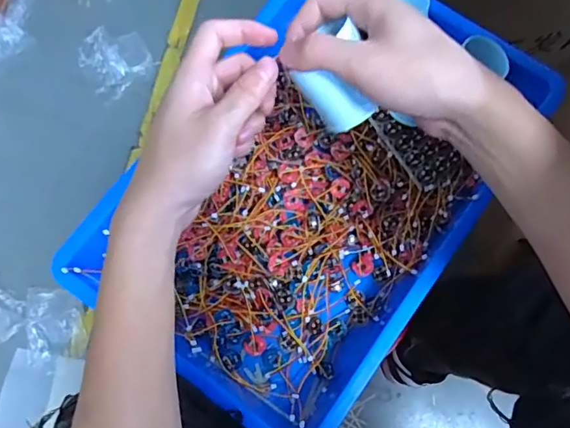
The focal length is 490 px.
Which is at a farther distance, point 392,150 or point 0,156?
point 0,156

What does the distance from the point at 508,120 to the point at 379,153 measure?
243mm

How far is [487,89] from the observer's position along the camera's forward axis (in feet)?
0.880

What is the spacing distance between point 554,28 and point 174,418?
0.769m

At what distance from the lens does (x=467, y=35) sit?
1.581ft

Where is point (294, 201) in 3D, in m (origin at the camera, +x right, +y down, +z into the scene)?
(0.011, -0.012, 0.526)

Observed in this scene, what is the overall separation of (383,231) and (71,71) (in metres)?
0.893

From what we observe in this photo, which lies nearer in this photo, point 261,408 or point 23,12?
point 261,408

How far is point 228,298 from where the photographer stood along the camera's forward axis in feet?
1.611

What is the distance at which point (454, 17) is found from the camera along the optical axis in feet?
1.618

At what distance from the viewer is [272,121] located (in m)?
0.535

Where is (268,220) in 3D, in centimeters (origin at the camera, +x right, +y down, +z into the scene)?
(-1.6, 0.8, 51.7)

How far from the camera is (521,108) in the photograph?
0.870 ft

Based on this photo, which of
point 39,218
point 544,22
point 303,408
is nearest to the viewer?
point 303,408

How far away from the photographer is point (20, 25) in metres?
1.102

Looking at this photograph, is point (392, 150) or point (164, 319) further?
point (392, 150)

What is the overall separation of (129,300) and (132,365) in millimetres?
38

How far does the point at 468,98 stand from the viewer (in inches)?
10.61

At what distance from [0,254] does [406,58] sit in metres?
1.002

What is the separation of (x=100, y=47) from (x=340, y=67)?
3.029 ft

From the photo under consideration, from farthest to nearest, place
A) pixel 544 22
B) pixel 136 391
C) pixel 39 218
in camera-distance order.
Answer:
pixel 39 218
pixel 544 22
pixel 136 391

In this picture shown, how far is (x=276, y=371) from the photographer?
0.480m

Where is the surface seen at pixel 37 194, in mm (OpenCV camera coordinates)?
(-531, -39, 1088)
